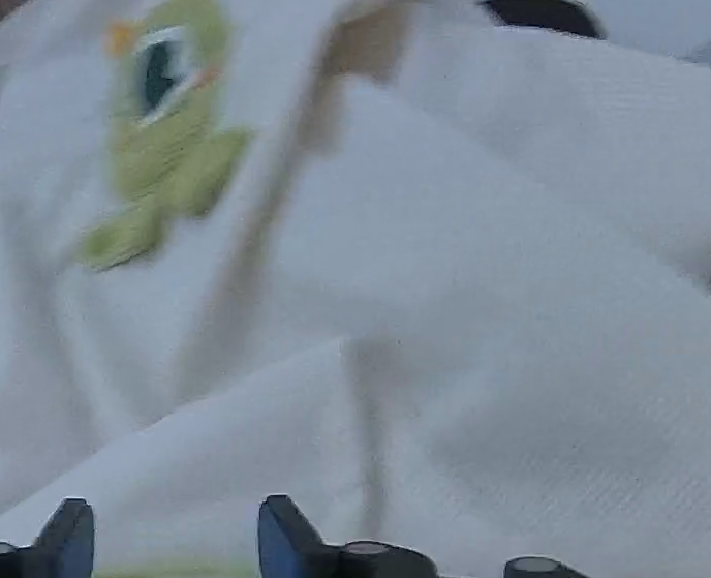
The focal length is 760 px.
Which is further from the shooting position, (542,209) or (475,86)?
(475,86)

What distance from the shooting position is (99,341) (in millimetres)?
275

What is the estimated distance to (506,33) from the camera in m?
0.252

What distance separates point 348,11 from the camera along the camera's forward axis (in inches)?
10.11

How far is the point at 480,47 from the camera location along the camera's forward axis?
0.253 m

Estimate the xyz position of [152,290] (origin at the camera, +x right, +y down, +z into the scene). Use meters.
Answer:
(-0.074, 0.000, 0.272)

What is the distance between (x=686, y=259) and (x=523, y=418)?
6.0 centimetres

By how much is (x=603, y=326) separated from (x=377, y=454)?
2.56 inches

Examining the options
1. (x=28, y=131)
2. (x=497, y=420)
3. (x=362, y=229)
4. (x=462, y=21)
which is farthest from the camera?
(x=28, y=131)

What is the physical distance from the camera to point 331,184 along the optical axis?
0.780ft

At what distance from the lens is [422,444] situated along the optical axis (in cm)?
19.0

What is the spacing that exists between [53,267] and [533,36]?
21.9 cm

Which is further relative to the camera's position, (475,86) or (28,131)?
(28,131)

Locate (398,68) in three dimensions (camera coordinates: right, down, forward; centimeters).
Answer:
(1.7, -7.5, 25.5)

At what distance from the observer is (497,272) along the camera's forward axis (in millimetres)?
192

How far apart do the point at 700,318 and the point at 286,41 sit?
0.559 feet

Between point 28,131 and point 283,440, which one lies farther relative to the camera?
point 28,131

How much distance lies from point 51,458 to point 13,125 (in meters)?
0.212

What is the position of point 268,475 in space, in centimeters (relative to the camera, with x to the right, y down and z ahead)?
(-2.2, 4.9, 19.6)

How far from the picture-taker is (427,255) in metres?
0.207

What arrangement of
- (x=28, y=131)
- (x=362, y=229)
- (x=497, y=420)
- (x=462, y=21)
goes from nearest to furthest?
1. (x=497, y=420)
2. (x=362, y=229)
3. (x=462, y=21)
4. (x=28, y=131)

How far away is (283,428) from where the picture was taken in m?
0.199

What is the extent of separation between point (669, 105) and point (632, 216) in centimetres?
3.8
